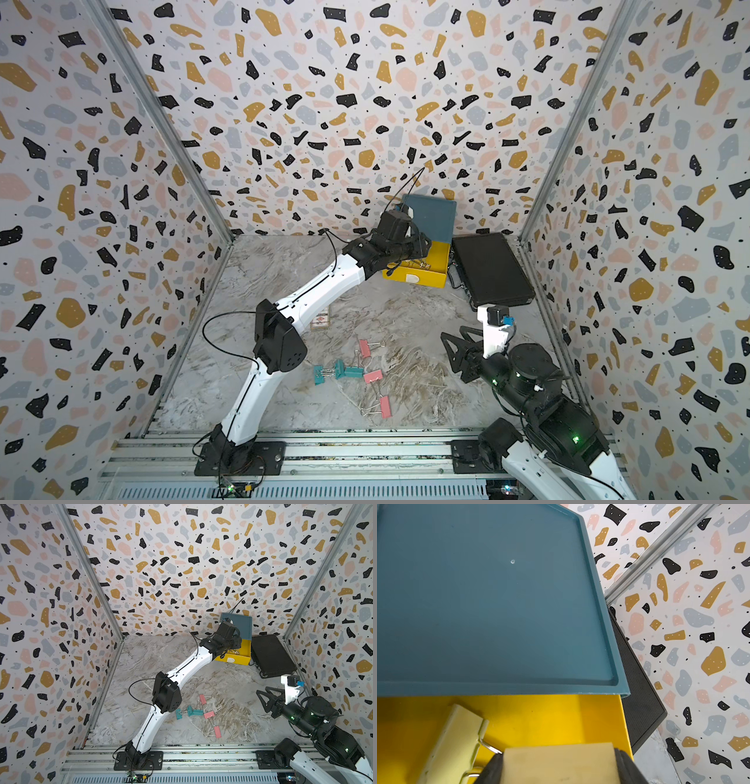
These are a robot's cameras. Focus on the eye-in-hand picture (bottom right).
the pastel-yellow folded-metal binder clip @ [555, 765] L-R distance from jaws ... Left: 0.2 cm.
